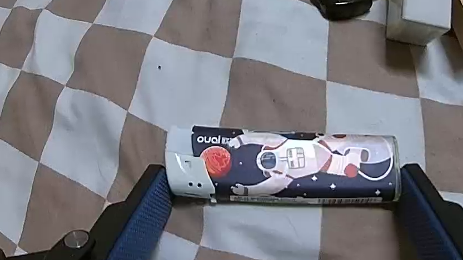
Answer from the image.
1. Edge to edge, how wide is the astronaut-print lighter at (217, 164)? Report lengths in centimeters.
2.3 centimeters
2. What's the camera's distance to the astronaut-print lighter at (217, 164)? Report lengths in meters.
0.106 meters
